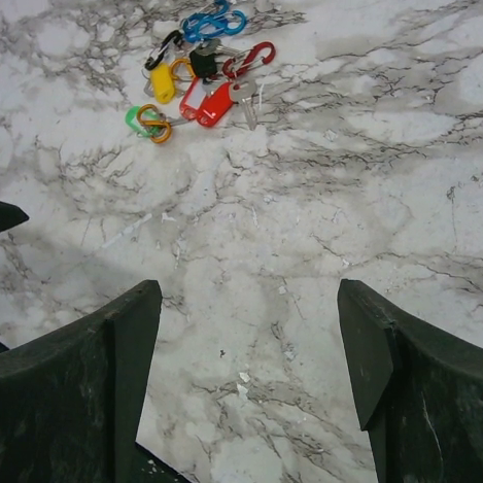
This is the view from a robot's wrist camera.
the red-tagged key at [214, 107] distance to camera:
36 cm.
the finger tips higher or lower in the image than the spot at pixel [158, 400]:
Higher.
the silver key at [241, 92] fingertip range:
25 cm.
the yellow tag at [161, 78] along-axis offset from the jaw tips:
30 cm.
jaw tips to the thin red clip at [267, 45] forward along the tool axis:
28 cm.
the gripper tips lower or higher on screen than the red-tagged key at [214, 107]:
Lower.
